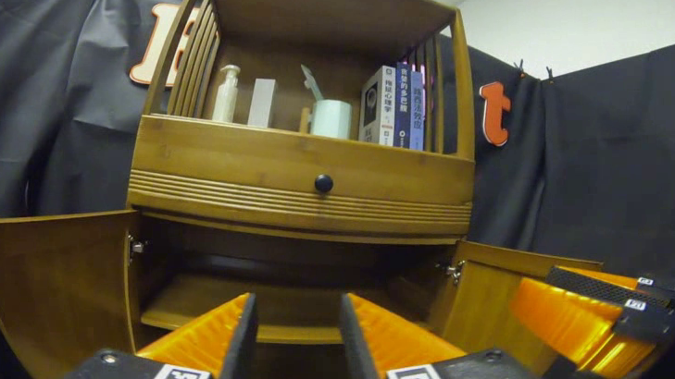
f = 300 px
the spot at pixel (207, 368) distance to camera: 64 millimeters
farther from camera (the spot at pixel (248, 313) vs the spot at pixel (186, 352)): the spot at pixel (248, 313)
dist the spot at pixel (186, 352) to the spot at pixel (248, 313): 42 millimeters
